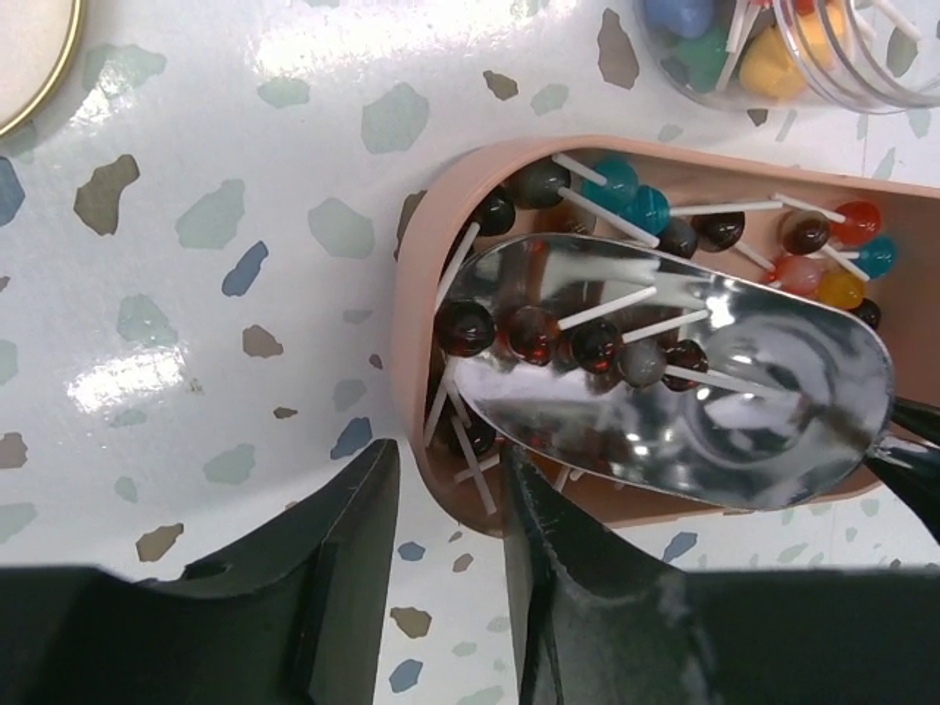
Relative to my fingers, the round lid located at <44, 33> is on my left.
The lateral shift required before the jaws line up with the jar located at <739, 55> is 7.4 cm right.
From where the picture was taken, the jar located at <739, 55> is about 14.3 cm away.
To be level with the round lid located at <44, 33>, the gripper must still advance 4.7 cm.
